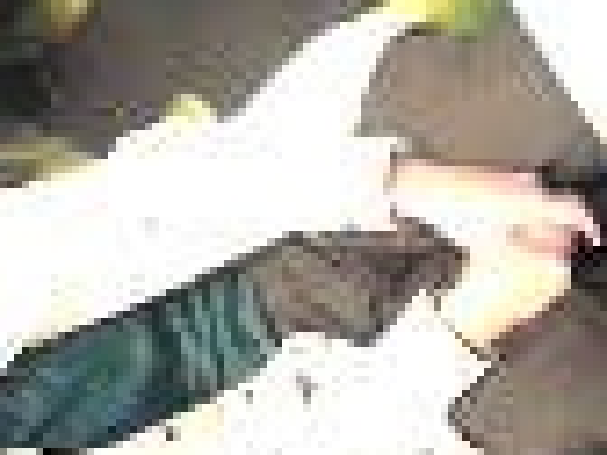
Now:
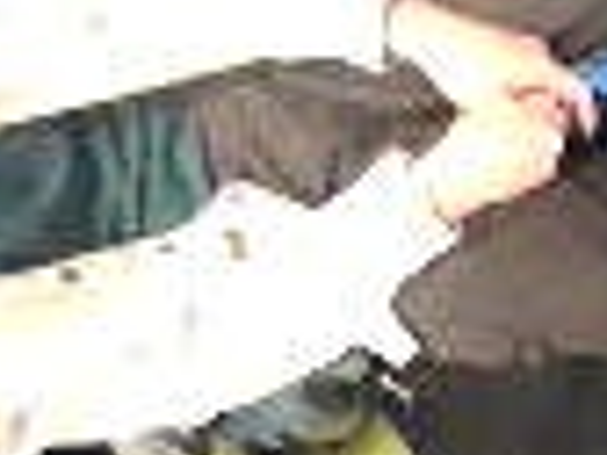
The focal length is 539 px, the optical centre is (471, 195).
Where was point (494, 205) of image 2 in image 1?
[519, 327]
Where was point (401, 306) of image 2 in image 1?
[456, 419]
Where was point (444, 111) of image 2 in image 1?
[458, 253]
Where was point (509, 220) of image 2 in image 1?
[534, 337]
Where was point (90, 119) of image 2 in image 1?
[161, 303]
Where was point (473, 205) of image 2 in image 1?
[499, 331]
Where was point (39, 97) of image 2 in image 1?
[115, 295]
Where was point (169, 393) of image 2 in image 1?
out of view
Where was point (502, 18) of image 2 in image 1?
[493, 162]
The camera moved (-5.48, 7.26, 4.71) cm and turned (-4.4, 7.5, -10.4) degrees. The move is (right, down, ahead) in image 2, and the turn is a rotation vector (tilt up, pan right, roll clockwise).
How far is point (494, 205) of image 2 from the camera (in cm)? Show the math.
Same point in image 1: (519, 327)
Lens distortion: small
Without the rotation = (519, 327) rotated by (4.4, -7.5, 10.4) degrees = (428, 284)
Shift in y = 284 − 205 = 79 px
Pixels from centre = 284 − 195 = 89 px
Depth = (focal length × move down − pixels from centre × move ahead) ÷ shift = (539 × 7.26 − 89 × 4.71) ÷ 79 = (3913.14 − 419.19) ÷ 79 = 3493.95 ÷ 79 = 44.2 cm
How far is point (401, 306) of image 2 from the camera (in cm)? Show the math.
Same point in image 1: (456, 419)
Lens distortion: too large to triangulate
Depth ≈ 44.7 cm
